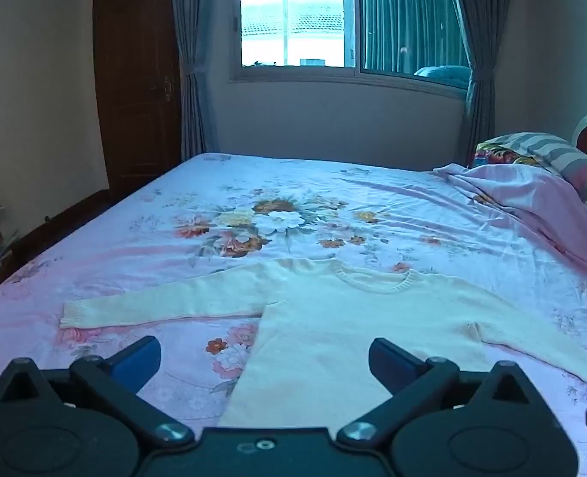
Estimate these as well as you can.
Query: Of the spot at pixel column 211, row 139 and the spot at pixel column 217, row 369, which is a longer way from the camera? Reply in plain English.
Result: In terms of distance to the camera, between the spot at pixel column 211, row 139 and the spot at pixel column 217, row 369 the larger belongs to the spot at pixel column 211, row 139.
Query: How far away from the viewer does the spot at pixel column 331, row 215 sit in cm? Reply in plain English.
Result: Seen from the camera, the spot at pixel column 331, row 215 lies at a depth of 87.9 cm.
Query: does the spot at pixel column 111, row 343 sit closer to the lens than the spot at pixel column 171, row 287 does
Result: yep
Query: Find the distance between the spot at pixel column 342, row 59 and the camera. Answer in cm. Reply in plain English.
Result: The spot at pixel column 342, row 59 has a depth from the camera of 196.8 cm.
Query: depth of the spot at pixel column 386, row 37
Answer in cm. Reply in plain English.
Result: The spot at pixel column 386, row 37 sits 191.0 cm from the camera.
Query: The spot at pixel column 342, row 59 and the spot at pixel column 171, row 287: distance in cm? Reply in plain English.
Result: The estimated distance from the spot at pixel column 171, row 287 to the spot at pixel column 342, row 59 is 202.1 cm.
